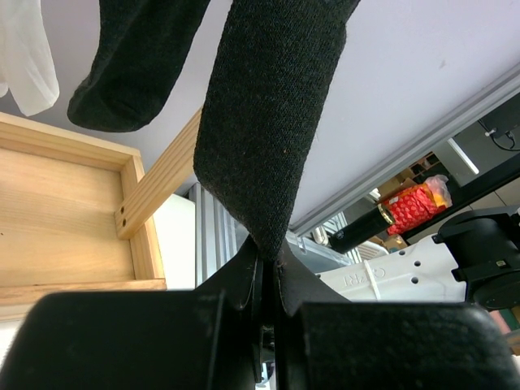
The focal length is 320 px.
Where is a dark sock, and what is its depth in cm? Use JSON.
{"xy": [280, 48], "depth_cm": 9.6}
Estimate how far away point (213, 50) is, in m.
0.45
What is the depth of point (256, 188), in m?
0.11
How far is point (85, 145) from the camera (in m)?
0.44
